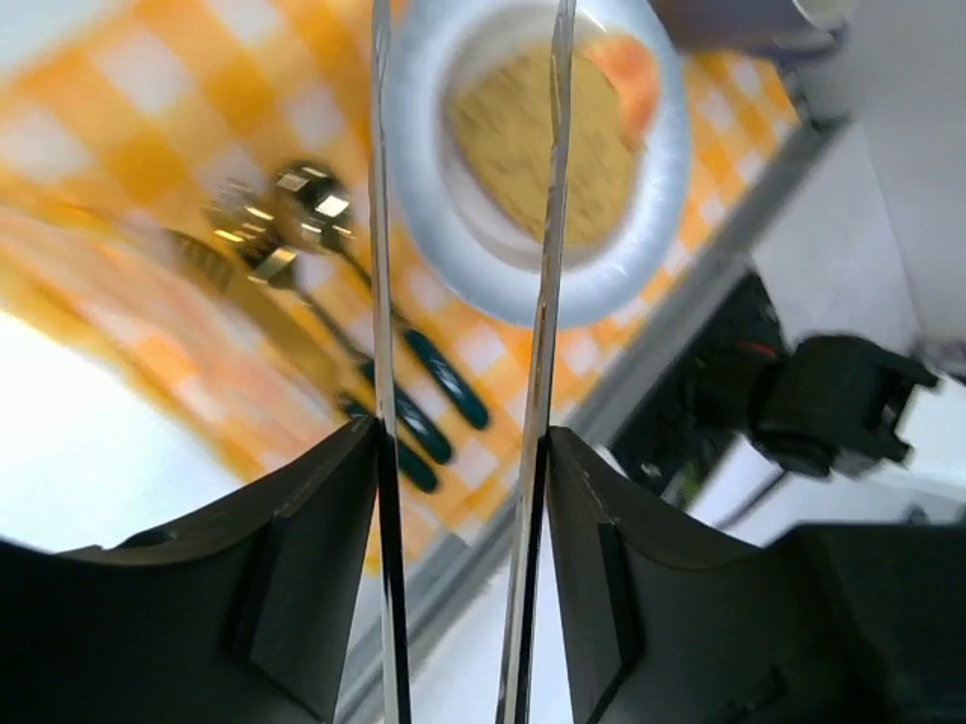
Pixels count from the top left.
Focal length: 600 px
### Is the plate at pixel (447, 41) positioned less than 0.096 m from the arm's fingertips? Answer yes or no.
No.

